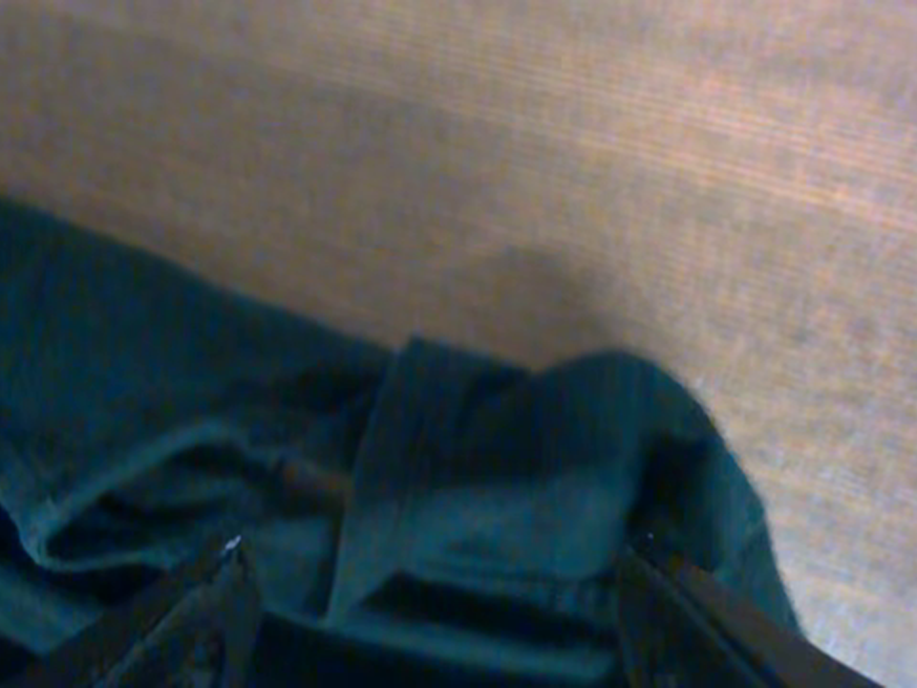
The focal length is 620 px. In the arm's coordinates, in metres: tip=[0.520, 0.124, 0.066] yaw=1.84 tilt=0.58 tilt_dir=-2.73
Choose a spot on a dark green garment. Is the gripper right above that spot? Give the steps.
Dark green garment: at (81, 402)
Going straight down, the gripper lands at: (457, 519)
Gap right in the image ≈ -0.107 m
Gap up in the image ≈ 0.030 m
Image right, in the arm's axes = (cos(yaw), sin(yaw)) = (cos(1.84), sin(1.84)) = (-0.266, 0.964)
Image up, in the arm's axes = (-sin(yaw), cos(yaw)) = (-0.964, -0.266)
Move = gap right × image right + gap up × image up = -0.107 × (-0.266, 0.964) + 0.030 × (-0.964, -0.266) = (0.000, -0.111) m
Goal = tip + move = (0.520, 0.124) + (0.000, -0.111) = (0.520, 0.013) m
Distance to move = √(0.000² + (-0.111)²) = 0.111 m
Lined up (within 0.02 m)? 0.111 ≥ 0.02, so no
